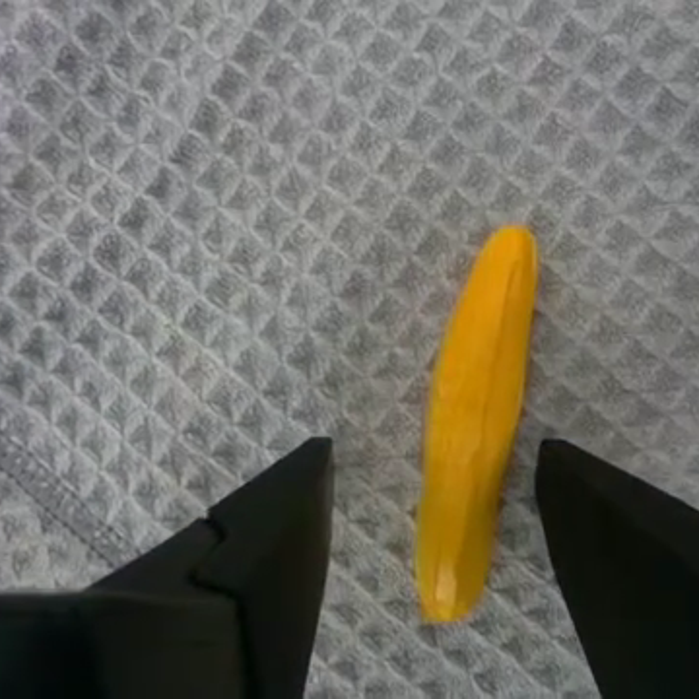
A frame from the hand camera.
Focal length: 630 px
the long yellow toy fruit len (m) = 0.068
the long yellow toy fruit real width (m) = 0.015
